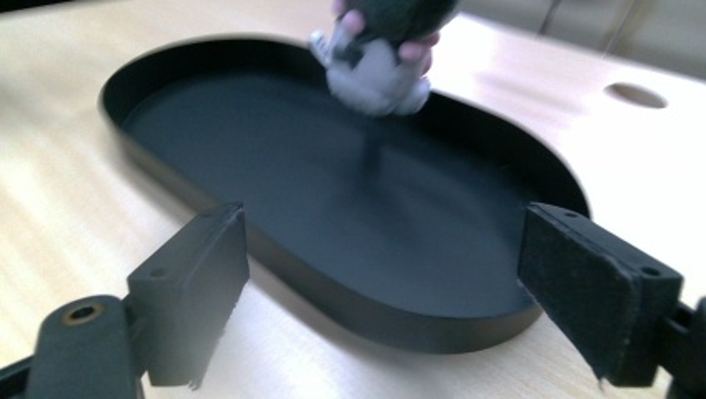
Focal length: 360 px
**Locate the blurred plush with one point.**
x=378, y=57

